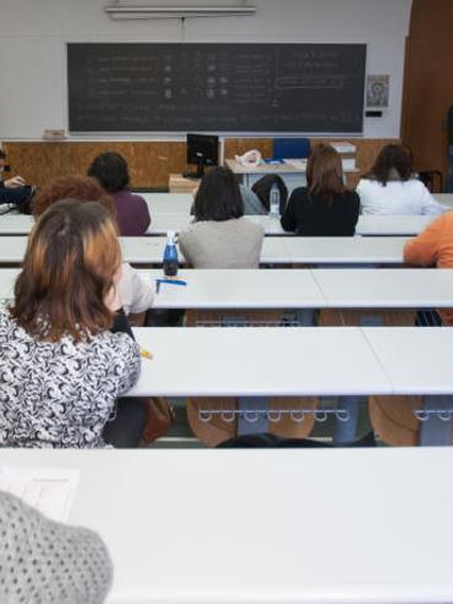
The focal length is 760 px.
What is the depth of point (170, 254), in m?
3.357
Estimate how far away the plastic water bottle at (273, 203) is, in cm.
538.3
